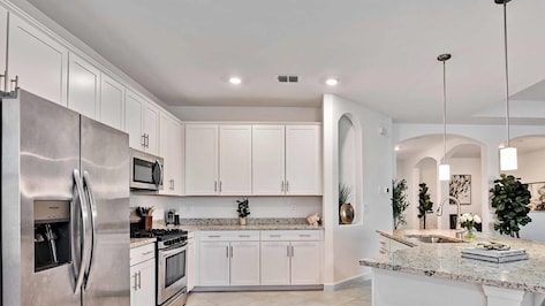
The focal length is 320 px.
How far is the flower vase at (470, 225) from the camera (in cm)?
300.3
